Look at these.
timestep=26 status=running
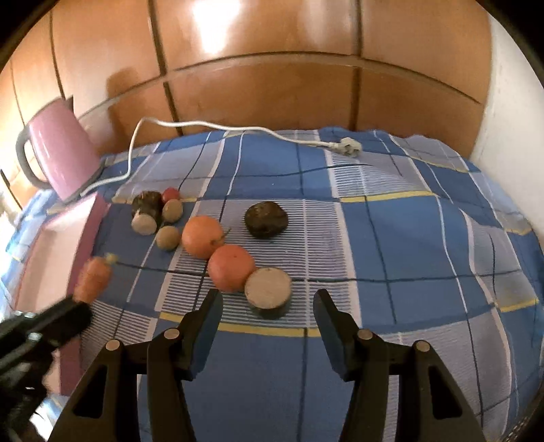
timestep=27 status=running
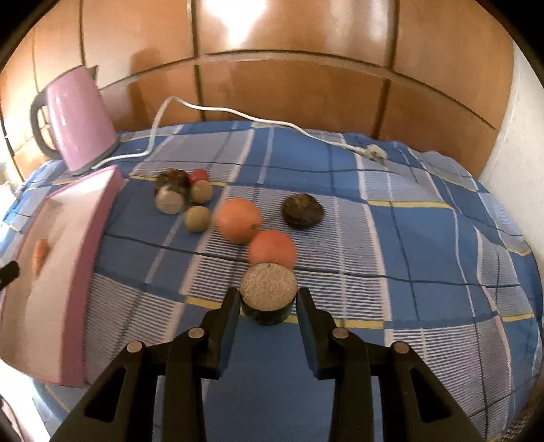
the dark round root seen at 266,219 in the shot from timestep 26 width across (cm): 4.1
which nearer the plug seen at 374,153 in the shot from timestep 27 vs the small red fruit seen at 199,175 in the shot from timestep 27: small red fruit
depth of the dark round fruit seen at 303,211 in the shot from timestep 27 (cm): 19.7
